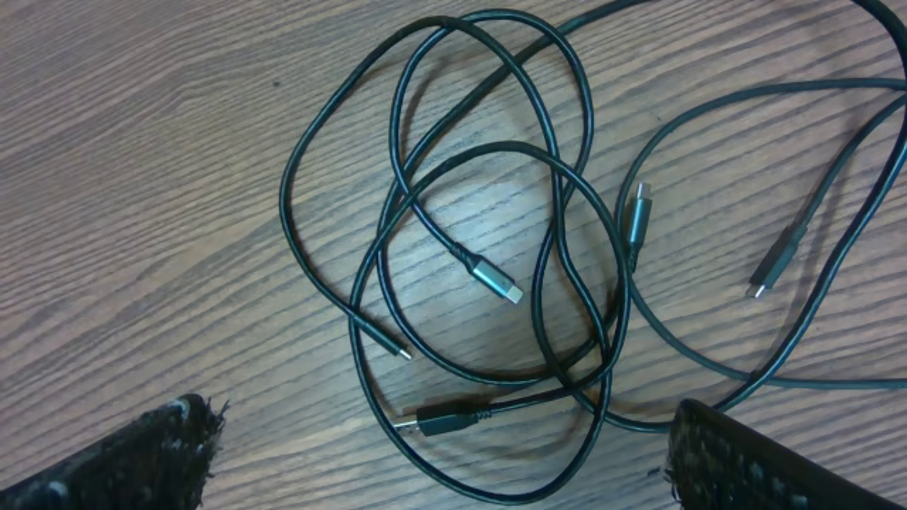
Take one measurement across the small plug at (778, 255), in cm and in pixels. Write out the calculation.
Real size ≈ 4.1 cm
Edges: (751, 296), (800, 225)
Size in the image = √((800 − 751)² + (296 − 225)²) = 86 px
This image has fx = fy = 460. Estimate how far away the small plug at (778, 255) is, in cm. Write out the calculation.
Depth = focal length × real size / size in the image = 460 × 4.1 / 86 = 21.9 cm
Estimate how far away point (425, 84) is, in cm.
24.7
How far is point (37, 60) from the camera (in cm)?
27.6
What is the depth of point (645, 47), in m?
0.23
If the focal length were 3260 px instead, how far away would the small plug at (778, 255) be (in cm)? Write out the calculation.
Depth = focal length × real size / size in the image = 3260 × 4.1 / 86 = 155.4 cm
